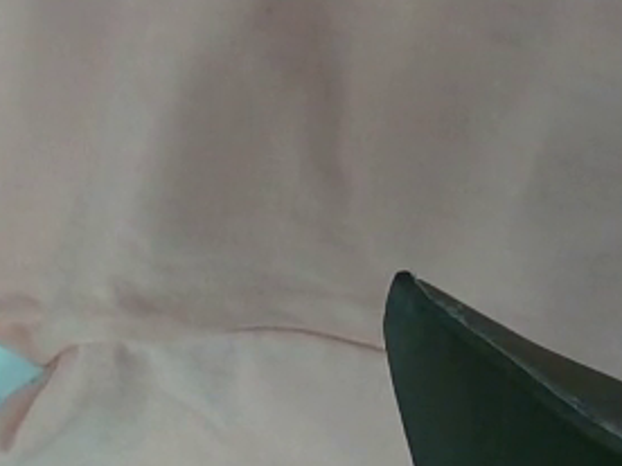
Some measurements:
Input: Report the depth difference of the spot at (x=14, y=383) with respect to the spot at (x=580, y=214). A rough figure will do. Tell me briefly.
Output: The spot at (x=14, y=383) sits 5 centimetres further back.
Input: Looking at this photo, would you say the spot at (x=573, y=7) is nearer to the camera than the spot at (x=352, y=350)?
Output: Yes.
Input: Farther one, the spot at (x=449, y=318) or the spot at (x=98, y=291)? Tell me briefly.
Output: It's the spot at (x=98, y=291).
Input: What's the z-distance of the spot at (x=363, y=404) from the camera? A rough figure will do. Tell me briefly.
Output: 22 centimetres from the camera.
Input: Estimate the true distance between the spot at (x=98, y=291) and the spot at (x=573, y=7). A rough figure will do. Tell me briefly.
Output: That's roughly 13 centimetres.
